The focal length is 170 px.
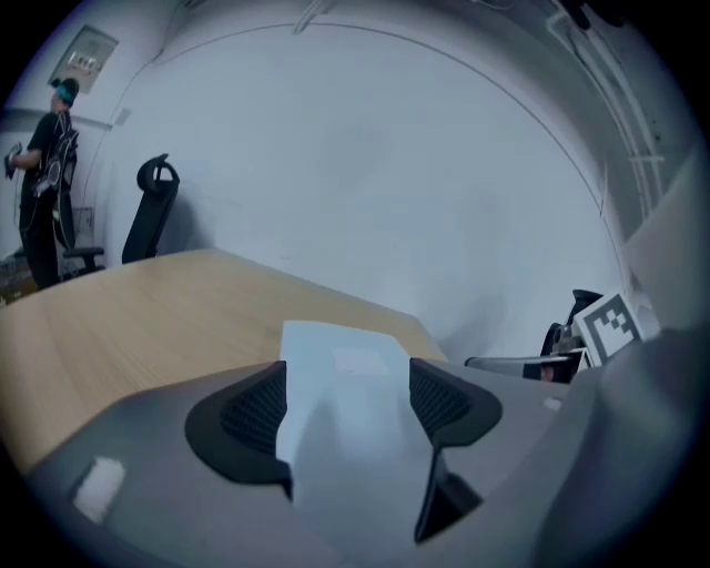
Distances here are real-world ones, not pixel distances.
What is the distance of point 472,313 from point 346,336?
0.750 meters

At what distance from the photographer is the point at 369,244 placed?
65.7cm

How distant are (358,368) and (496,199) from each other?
0.892 meters

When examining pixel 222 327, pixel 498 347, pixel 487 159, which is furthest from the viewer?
pixel 498 347

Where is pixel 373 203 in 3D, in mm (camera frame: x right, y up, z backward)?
(77, 300, -613)

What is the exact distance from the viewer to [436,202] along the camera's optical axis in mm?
603

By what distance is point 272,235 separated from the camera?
2.138 ft

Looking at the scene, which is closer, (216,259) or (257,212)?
(216,259)

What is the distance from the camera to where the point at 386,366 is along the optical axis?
24.7cm

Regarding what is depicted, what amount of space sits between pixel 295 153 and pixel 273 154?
0.325ft

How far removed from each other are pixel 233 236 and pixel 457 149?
1.057m

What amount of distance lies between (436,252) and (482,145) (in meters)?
0.559

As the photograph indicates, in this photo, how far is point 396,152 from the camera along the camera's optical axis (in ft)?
1.819

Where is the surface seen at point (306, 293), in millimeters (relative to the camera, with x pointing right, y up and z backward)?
(-166, -45, -581)

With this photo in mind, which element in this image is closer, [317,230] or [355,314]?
[355,314]

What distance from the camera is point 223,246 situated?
2.181ft

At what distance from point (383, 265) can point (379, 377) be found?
20.00 inches

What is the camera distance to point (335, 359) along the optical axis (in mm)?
229

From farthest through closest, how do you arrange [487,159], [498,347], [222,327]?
[498,347], [487,159], [222,327]

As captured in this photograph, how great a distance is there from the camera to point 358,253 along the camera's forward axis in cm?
66.8

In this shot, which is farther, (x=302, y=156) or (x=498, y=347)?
(x=498, y=347)

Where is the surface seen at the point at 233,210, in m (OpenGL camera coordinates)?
(-0.532, 0.314, -0.619)

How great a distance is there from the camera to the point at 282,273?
0.672 metres
